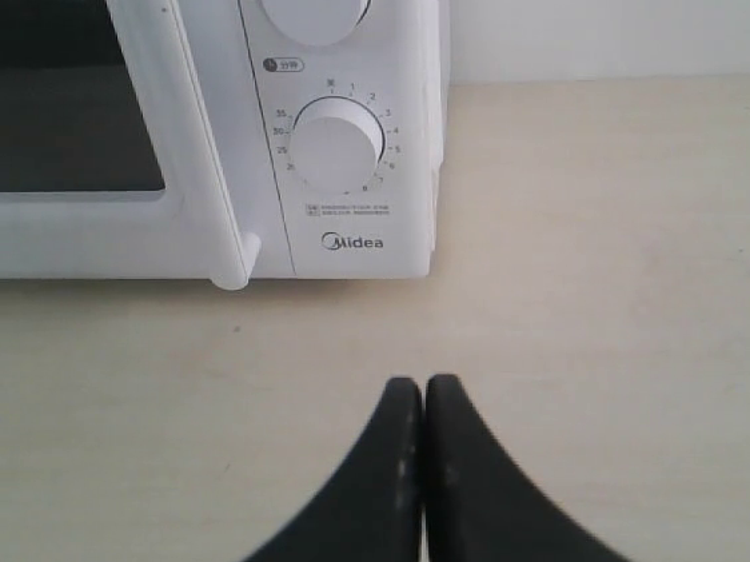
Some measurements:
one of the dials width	4 cm
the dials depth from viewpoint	32 cm
